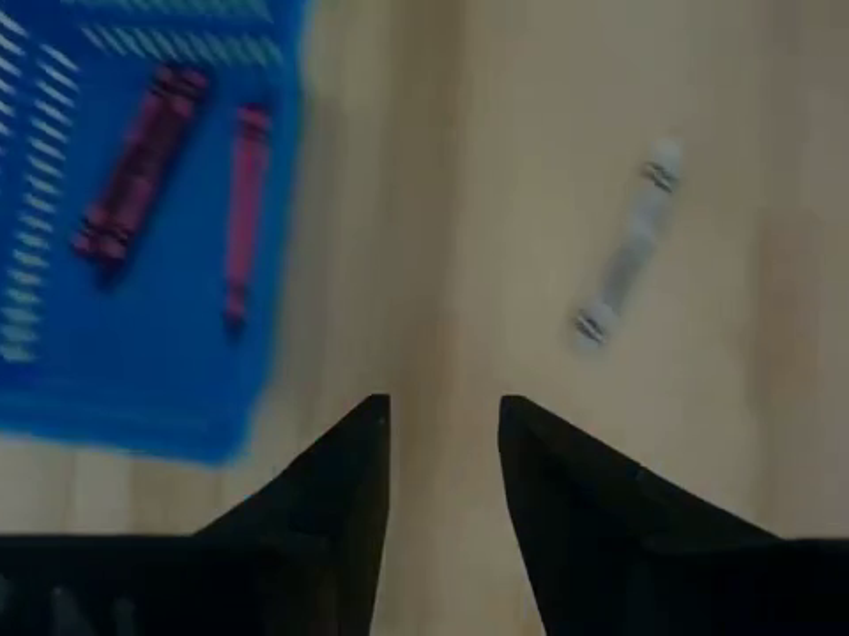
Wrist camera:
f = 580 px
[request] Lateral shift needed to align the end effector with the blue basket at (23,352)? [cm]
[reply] Left 15.1 cm
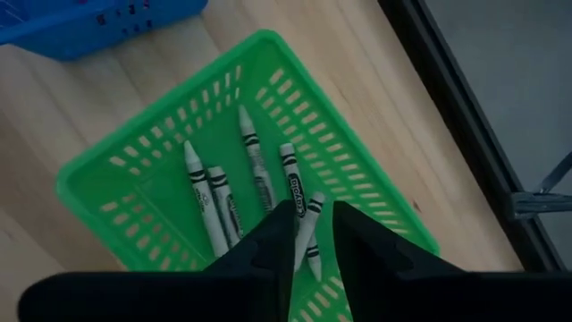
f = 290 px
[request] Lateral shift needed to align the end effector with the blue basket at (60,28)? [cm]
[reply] Left 10.2 cm
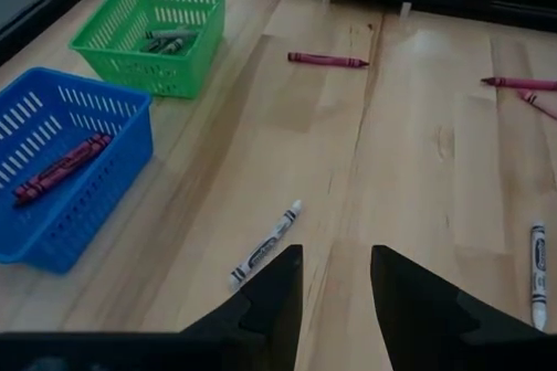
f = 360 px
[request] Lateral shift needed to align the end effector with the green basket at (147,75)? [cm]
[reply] Left 16.5 cm
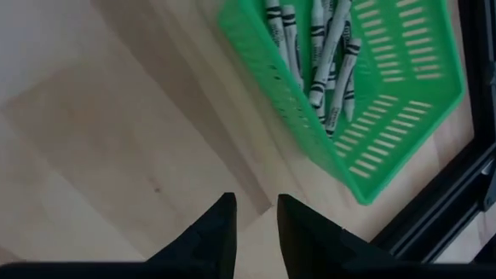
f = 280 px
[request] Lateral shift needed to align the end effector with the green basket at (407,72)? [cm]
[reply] Right 11.8 cm
